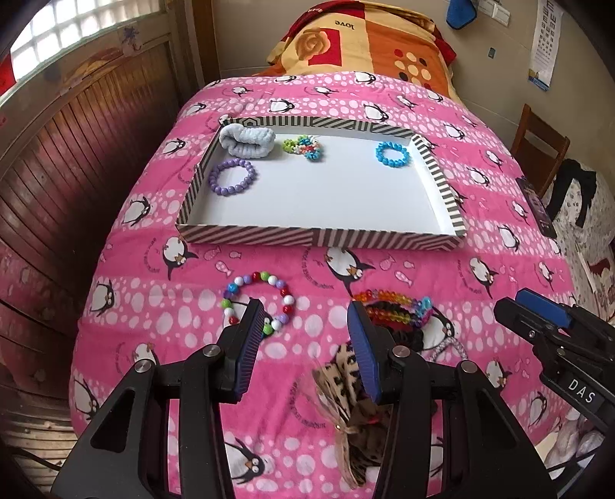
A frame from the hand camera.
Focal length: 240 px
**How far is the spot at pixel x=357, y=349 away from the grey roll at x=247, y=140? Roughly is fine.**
About 31 centimetres.

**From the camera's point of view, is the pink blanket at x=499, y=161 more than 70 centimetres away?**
no

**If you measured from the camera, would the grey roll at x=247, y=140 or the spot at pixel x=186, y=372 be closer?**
The spot at pixel x=186, y=372.

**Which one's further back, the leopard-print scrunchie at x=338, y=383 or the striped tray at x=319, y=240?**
The striped tray, it's more distant.

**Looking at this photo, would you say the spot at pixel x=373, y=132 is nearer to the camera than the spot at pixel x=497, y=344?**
no

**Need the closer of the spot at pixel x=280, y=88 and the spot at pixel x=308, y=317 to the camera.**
The spot at pixel x=308, y=317 is closer to the camera.

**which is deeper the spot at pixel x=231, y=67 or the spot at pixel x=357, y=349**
That would be the spot at pixel x=231, y=67.

